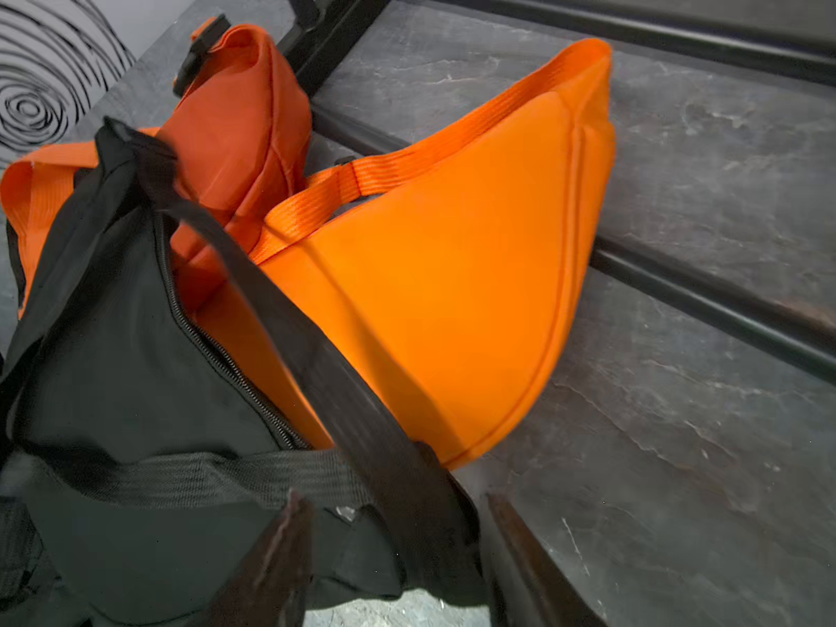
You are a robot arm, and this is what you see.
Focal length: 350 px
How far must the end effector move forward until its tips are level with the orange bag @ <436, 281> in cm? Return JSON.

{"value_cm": 10.5}

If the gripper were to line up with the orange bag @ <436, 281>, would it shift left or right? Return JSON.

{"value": "right"}

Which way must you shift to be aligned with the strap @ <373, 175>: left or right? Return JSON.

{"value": "left"}

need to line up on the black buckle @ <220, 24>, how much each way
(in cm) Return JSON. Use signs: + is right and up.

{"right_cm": -13.8, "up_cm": 15.2}

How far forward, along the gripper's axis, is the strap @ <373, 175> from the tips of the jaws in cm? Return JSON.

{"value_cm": 21.1}

